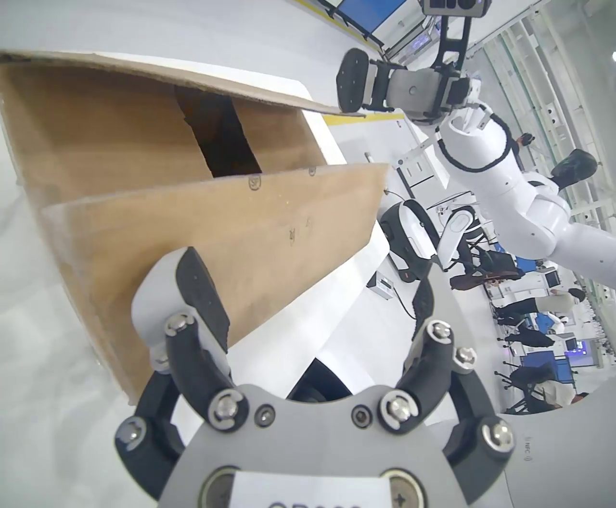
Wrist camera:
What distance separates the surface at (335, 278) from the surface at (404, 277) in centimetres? It comes to 170.9cm.
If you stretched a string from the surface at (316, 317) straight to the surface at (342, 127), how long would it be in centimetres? About 229.2cm apart.
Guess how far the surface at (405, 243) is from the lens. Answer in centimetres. Approximately 183.0cm.
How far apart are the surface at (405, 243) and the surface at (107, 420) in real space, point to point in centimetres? Somewhere around 188.5cm.
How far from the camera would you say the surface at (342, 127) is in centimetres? Estimated at 226.1cm.
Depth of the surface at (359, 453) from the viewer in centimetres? I'd say 5.3cm.
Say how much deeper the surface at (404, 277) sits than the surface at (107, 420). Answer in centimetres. The surface at (404, 277) sits 184.0cm further back.
